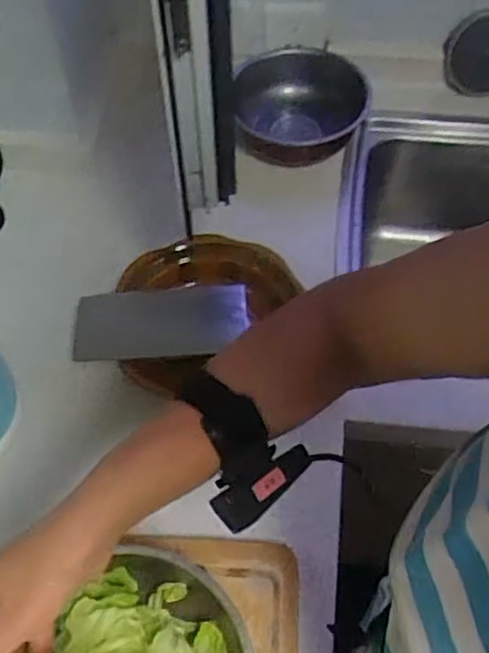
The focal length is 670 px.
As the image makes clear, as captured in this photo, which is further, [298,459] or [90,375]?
[90,375]

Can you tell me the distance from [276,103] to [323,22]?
125 millimetres

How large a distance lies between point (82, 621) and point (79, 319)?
335 millimetres

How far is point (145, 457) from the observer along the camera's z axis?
0.394 metres

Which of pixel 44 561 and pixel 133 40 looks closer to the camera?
pixel 44 561

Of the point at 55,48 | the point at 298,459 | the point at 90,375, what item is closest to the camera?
the point at 298,459

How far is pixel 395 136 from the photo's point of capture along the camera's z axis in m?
1.020

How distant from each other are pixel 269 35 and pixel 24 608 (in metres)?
0.864

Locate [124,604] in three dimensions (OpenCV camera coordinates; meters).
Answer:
(-0.103, 0.237, 0.549)

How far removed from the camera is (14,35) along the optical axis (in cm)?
90.2

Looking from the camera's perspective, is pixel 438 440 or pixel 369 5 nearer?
pixel 438 440

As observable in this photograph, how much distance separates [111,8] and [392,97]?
0.415 m

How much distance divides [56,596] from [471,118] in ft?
2.993

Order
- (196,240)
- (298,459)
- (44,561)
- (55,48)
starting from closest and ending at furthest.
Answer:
1. (44,561)
2. (298,459)
3. (196,240)
4. (55,48)

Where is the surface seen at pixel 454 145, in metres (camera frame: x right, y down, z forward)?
(0.313, -0.268, 1.035)

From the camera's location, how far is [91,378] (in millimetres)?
736

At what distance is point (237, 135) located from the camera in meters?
0.878

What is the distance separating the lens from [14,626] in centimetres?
34.5

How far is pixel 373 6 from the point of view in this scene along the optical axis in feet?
3.263

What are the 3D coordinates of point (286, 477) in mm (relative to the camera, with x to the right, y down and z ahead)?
(28, 101, 438)

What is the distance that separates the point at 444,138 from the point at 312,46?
0.235 metres

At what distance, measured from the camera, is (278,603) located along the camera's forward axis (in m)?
0.606

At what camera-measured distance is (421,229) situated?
1126 millimetres
